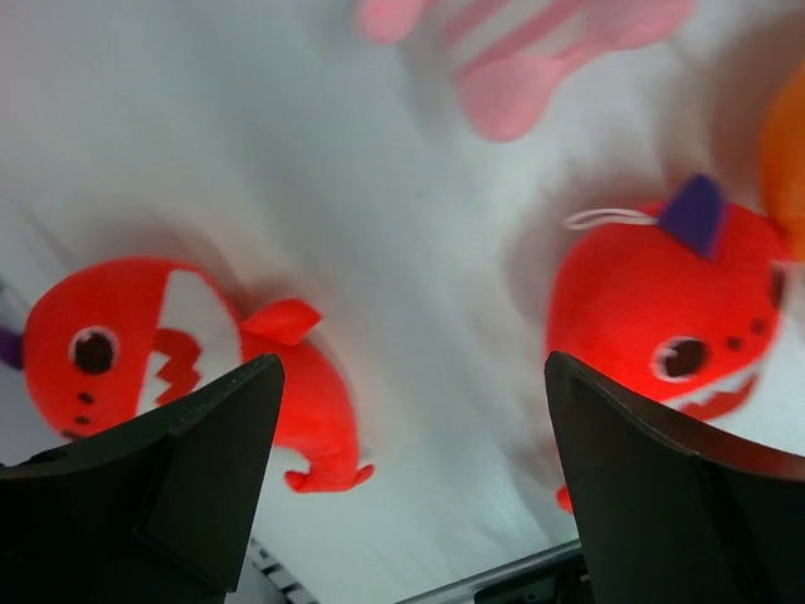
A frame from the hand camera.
Operator: Report the distance the pink striped plushie lies ahead of the fingertips along the gripper's heading. (in meters)
Robot: 0.130 m
Operator: Compared with the jaws, is the pink striped plushie on the left or the right?
Robot: Right
